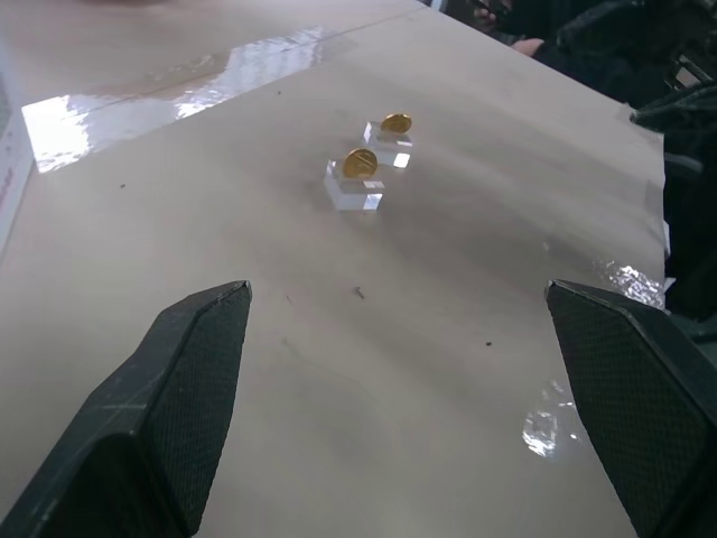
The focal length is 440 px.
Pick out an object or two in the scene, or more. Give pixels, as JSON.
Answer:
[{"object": "small clear holder", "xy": [356, 194]}]

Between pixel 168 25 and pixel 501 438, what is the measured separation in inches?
16.21

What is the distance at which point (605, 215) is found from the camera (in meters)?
0.362

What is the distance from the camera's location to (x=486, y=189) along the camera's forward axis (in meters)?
0.335

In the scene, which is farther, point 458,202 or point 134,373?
point 458,202

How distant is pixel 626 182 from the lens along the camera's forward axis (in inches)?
16.71

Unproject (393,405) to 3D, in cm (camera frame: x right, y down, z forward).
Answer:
(1.4, 5.6, 18.5)

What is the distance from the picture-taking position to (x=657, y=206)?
404mm

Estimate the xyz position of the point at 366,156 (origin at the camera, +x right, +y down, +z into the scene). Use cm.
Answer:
(0.5, -6.9, 26.8)

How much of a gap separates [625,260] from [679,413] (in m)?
0.303

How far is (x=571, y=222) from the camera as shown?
33.7 centimetres

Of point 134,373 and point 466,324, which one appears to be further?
point 466,324

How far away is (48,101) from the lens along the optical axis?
0.263m

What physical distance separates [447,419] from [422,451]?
0.065 ft

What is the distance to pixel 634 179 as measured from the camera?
43.5 centimetres

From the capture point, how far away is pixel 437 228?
0.934 feet

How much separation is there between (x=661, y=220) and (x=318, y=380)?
0.359 metres

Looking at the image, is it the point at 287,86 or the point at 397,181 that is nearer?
the point at 397,181
